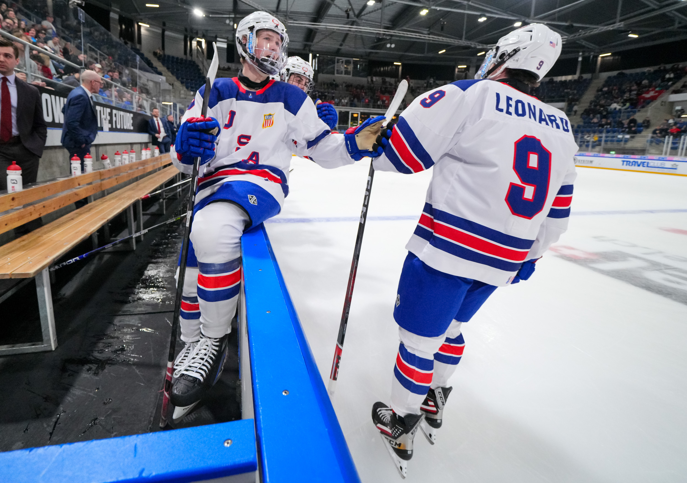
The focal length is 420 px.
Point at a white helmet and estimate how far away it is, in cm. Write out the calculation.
Pixel: (523, 51)
Edges: (475, 74), (560, 39)
Apparent span = sqrt((560 - 475)^2 + (74 - 39)^2) = 92 px
True span: about 29.3 cm
Distance from the camera = focal length * true span / apparent span = 420 * 29.3 / 92 = 133.8 cm
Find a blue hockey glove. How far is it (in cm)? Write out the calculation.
Pixel: (196, 139)
Edges: (181, 163), (211, 117)
Apparent span = sqrt((211 - 181)^2 + (163 - 117)^2) = 55 px
True span: about 20.7 cm
Distance from the camera = focal length * true span / apparent span = 420 * 20.7 / 55 = 158.1 cm
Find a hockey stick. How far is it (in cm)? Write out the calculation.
Pixel: (185, 254)
Edges: (163, 427), (215, 45)
Apparent span = sqrt((215 - 163)^2 + (427 - 45)^2) = 386 px
True span: about 142.1 cm
Distance from the camera = focal length * true span / apparent span = 420 * 142.1 / 386 = 154.6 cm
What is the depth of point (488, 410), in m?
1.52
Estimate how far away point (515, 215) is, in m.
1.24
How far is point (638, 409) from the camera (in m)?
1.57
